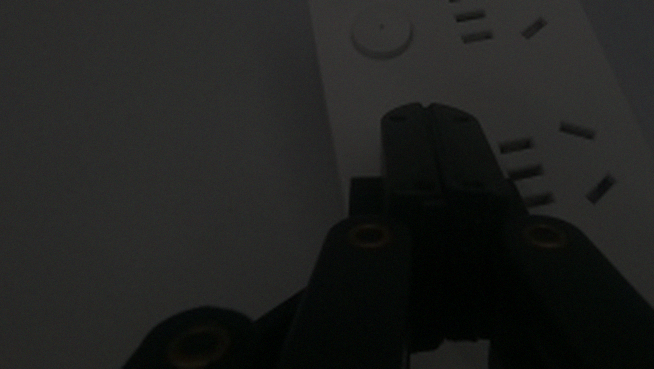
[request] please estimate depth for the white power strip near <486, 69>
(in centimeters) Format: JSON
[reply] {"value_cm": 12}
